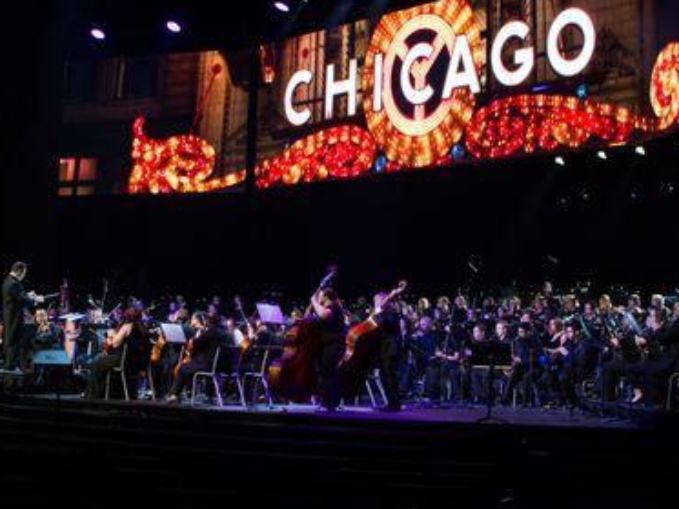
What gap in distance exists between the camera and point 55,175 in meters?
17.8

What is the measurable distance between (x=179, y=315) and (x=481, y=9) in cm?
670

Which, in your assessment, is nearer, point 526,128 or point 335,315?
point 335,315

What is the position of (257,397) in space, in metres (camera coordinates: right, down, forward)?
(-1.17, 2.03, 12.98)

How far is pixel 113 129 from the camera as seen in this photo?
61.0ft

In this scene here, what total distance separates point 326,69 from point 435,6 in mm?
2582

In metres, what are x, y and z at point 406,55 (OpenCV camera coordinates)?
(1.14, -3.37, 15.28)

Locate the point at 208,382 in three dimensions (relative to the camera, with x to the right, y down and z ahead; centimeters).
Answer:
(-195, 190, 1353)

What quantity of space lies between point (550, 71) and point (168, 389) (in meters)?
7.21

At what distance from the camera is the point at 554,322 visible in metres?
12.6

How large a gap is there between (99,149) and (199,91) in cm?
242

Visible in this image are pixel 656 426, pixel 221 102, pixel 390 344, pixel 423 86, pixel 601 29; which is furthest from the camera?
pixel 221 102

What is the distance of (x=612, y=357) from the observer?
39.7 ft

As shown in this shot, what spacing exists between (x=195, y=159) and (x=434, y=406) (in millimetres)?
7947

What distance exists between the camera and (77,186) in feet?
62.1

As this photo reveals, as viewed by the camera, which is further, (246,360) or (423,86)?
(423,86)

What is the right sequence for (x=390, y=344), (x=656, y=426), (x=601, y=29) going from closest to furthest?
(x=656, y=426) < (x=390, y=344) < (x=601, y=29)

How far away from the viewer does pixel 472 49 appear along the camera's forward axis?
14321 mm

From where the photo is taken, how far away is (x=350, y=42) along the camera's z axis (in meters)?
16.2

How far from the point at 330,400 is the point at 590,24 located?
6621 mm

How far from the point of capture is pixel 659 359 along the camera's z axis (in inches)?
400

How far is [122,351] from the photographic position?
11.2 m
